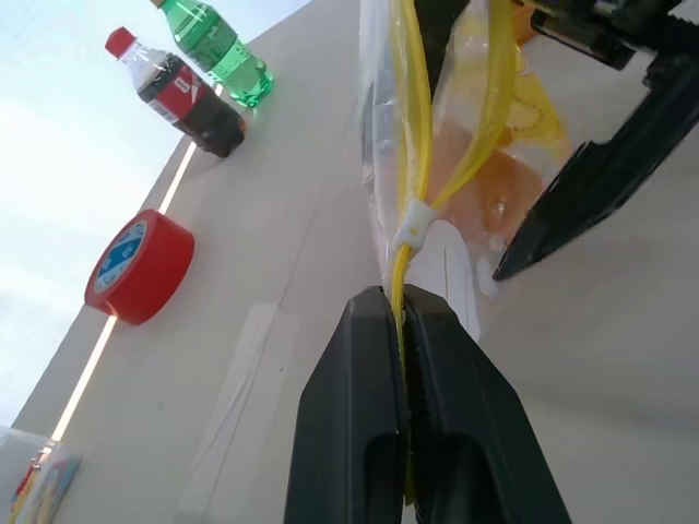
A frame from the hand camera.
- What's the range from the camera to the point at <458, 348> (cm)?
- 7.0 cm
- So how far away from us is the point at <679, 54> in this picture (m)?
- 0.115 m
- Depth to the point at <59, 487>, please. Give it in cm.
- 33.6 cm
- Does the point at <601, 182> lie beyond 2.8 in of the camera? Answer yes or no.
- Yes
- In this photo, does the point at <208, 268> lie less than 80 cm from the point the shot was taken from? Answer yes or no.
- Yes
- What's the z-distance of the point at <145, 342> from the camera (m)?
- 0.410 m
